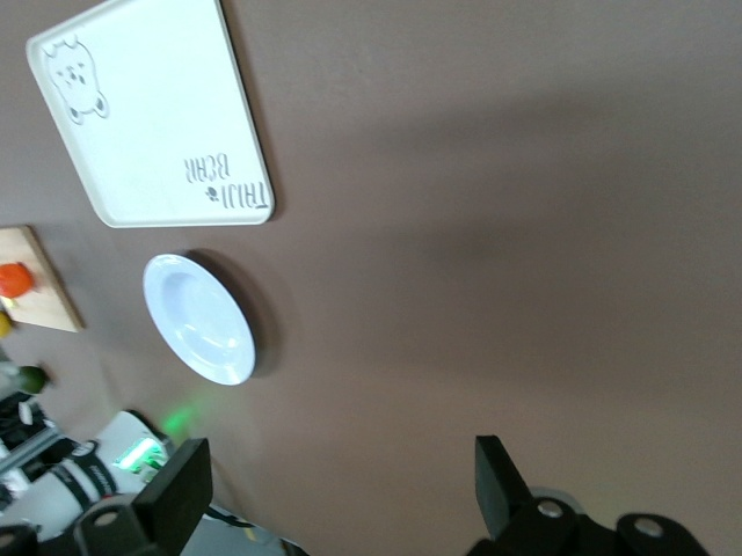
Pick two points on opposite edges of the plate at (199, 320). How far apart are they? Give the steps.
Real span ~ 21.9 cm
Edges: (156, 257), (243, 382)
Apparent span = sqrt((243 - 156)**2 + (382 - 257)**2) = 152 px
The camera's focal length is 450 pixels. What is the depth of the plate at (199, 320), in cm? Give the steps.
Depth = focal length * real span / apparent span = 450 * 21.9 / 152 = 64.8 cm
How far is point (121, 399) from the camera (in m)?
1.053
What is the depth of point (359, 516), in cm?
73.5
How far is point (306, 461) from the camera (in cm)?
74.5
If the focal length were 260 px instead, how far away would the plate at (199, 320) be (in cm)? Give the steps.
Depth = focal length * real span / apparent span = 260 * 21.9 / 152 = 37.5 cm
